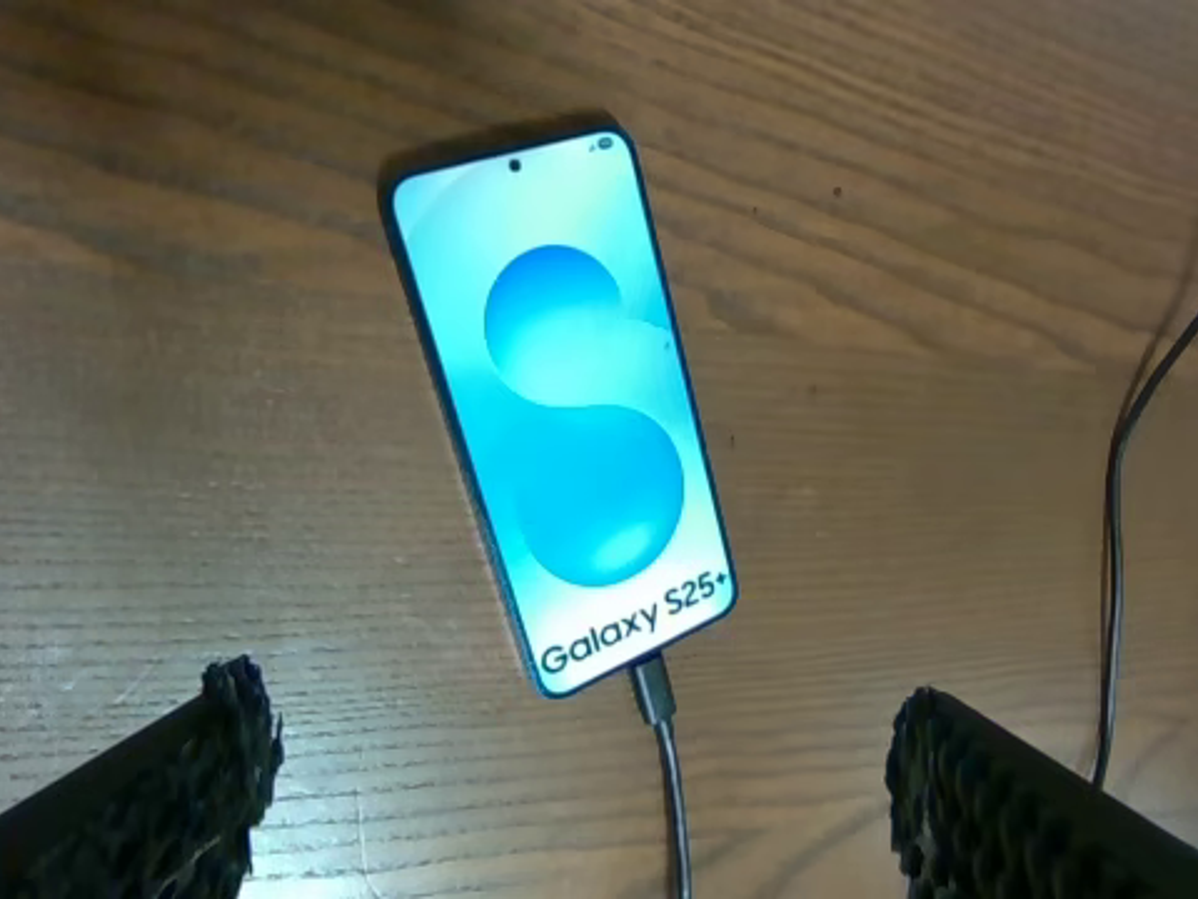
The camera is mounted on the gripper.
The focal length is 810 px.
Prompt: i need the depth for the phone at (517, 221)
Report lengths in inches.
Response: 8.6 in.

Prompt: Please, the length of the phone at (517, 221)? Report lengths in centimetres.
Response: 15.7 cm.

